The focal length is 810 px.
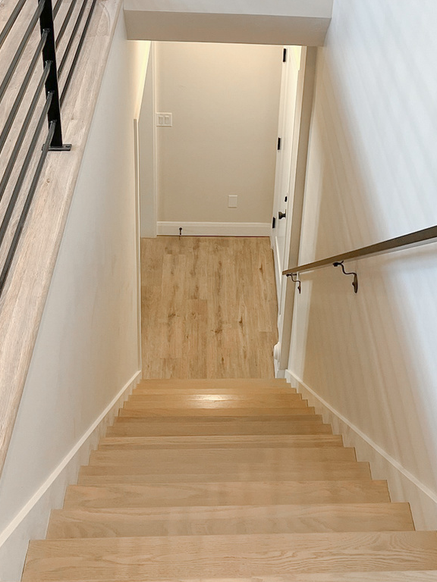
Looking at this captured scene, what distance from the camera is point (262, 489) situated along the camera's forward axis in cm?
284

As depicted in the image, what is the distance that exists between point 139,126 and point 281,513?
461cm

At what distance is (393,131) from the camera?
2.72 meters

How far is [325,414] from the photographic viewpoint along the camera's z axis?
4505mm

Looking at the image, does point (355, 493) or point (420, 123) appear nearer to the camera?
point (420, 123)

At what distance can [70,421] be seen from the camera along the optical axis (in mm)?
2905

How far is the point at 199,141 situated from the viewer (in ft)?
25.3

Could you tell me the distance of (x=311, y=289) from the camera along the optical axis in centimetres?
503

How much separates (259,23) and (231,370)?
10.7 feet

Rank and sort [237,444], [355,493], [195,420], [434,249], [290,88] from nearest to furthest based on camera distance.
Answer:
[434,249] → [355,493] → [237,444] → [195,420] → [290,88]

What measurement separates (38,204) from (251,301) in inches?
199

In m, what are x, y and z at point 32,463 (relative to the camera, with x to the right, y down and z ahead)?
(-0.48, 0.44, 2.25)

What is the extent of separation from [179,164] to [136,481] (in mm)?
5097

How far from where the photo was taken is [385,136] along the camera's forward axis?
112 inches

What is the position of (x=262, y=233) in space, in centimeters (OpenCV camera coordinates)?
(46, -60, 827)

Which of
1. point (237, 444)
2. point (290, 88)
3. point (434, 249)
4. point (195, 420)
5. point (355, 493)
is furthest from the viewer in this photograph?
point (290, 88)

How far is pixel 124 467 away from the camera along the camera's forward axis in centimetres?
331

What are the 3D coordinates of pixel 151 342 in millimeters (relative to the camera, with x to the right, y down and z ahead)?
(-548, 407, 6884)

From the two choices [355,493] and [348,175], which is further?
[348,175]

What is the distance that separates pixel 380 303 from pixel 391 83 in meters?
0.82

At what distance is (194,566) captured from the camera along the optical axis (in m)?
2.14

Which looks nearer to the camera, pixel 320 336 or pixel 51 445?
pixel 51 445

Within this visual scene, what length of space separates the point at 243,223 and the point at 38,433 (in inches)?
238
